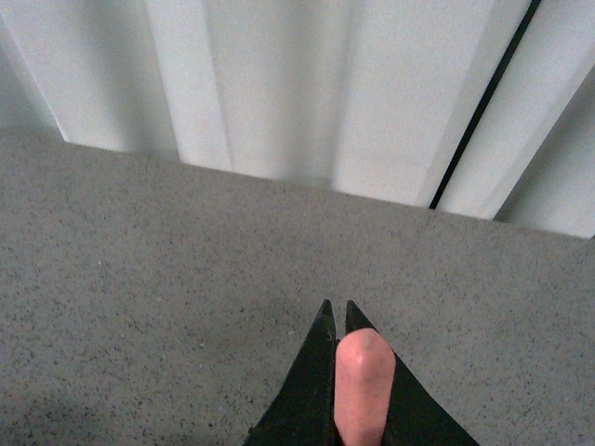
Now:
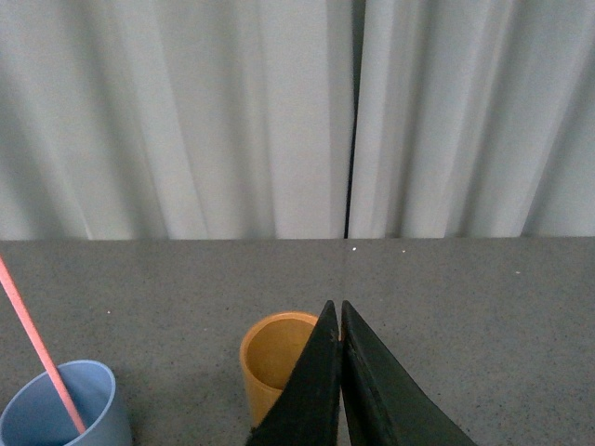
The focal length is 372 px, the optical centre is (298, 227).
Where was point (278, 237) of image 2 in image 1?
[336, 188]
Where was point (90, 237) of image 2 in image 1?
[65, 139]
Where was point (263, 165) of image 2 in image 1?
[335, 74]
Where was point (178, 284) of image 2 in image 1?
[174, 249]
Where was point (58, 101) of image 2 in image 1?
out of view
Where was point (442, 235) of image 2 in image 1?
[589, 235]
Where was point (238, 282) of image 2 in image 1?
[265, 263]
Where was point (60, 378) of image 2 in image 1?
out of view
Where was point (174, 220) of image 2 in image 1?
[184, 138]
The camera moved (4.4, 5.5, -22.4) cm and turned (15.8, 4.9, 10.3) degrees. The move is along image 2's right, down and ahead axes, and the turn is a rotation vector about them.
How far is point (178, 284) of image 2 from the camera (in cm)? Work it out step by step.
In image 1: (174, 249)
Lens distortion: small
Without the rotation = (174, 249) rotated by (-15.8, -4.9, -10.3) degrees = (144, 387)
Disparity in y = 387 − 284 = 103 px
Pixels from centre = 387 − 227 = 160 px
Depth = (focal length × move down − pixels from centre × move ahead) / disparity = (372 × 5.5 − 160 × (-22.4)) / 103 = (2046 − (-3584)) / 103 = 5630 / 103 = 54.7 cm
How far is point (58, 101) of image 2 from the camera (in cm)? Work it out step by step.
In image 1: out of view, so can't triangulate
Estimated depth ≈ 53.0 cm
